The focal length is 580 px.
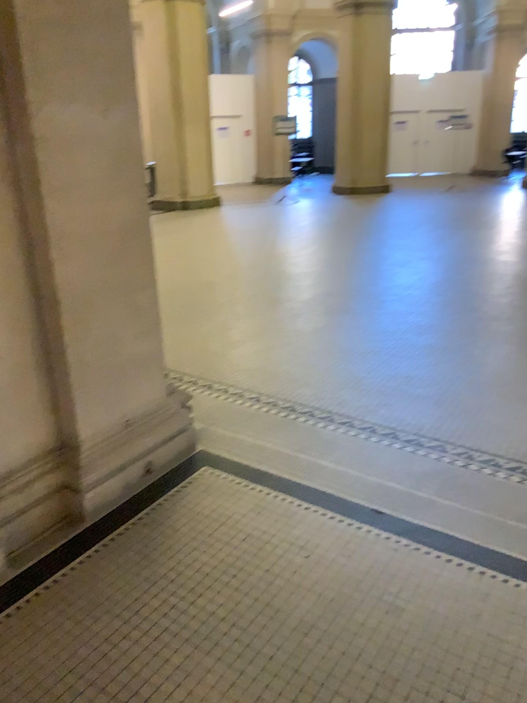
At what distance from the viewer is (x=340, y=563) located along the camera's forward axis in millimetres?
2205

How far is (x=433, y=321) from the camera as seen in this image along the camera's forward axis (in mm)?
4840

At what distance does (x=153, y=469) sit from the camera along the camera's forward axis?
276 cm

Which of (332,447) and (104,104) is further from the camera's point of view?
(332,447)

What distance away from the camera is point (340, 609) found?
6.51 feet

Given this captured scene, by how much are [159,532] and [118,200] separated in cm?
140

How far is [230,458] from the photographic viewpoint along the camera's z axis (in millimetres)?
2973

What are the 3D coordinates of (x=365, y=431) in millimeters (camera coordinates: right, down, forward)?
(564, 479, 3201)

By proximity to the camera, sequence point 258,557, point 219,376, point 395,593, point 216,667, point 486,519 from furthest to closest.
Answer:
point 219,376
point 486,519
point 258,557
point 395,593
point 216,667

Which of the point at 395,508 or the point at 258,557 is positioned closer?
the point at 258,557

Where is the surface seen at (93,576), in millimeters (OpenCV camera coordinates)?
(-629, 866, 2170)

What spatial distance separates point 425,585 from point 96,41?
2.36 m

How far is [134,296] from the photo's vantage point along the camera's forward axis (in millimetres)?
2662

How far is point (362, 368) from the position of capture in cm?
402

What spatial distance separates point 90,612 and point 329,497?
1.11 metres

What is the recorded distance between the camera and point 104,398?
2.59 m

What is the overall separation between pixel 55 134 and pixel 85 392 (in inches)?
41.0

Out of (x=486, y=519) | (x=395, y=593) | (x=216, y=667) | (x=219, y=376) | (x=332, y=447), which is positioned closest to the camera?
(x=216, y=667)

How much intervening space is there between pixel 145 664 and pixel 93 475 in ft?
3.04

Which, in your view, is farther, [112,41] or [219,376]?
[219,376]

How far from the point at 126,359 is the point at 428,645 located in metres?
1.67

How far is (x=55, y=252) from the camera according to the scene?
2244mm

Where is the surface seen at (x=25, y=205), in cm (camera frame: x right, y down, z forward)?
(-88, -51, 217)
